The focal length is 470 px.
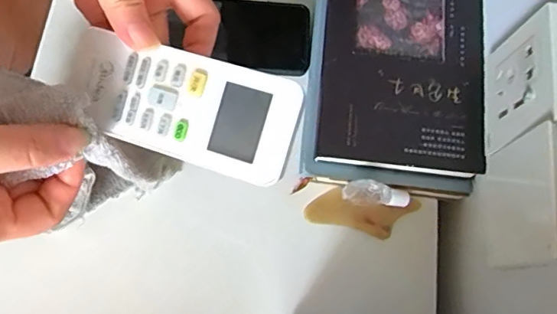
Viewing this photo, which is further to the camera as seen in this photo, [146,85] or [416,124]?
[416,124]

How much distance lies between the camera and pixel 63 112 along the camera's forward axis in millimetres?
233

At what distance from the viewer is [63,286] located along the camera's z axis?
14.93 inches

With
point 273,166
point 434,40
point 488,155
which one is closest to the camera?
point 273,166

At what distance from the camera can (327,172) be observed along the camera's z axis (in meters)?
0.400

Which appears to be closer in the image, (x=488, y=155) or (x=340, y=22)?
(x=488, y=155)

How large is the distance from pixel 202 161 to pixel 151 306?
0.637 feet

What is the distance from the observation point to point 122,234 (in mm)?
395

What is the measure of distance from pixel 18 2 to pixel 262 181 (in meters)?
1.029

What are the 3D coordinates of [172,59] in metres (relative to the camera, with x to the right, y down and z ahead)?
(-0.055, -0.051, 0.247)

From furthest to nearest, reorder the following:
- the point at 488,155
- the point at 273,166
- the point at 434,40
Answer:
the point at 434,40
the point at 488,155
the point at 273,166

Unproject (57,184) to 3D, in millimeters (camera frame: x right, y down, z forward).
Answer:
(-113, 14, 242)

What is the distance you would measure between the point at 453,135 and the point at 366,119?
73 millimetres

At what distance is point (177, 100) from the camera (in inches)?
9.69

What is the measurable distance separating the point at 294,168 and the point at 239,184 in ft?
0.162

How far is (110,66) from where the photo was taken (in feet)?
0.843

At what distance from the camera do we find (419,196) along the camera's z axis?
1.352 ft

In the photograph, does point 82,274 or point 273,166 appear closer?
point 273,166

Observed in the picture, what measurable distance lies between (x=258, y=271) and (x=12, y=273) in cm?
19.4

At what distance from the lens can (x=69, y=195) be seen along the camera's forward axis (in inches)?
9.56

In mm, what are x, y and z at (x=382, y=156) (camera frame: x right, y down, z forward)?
(85, 0, 389)

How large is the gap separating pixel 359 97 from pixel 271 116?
18.4cm

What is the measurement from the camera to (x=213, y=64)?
242mm
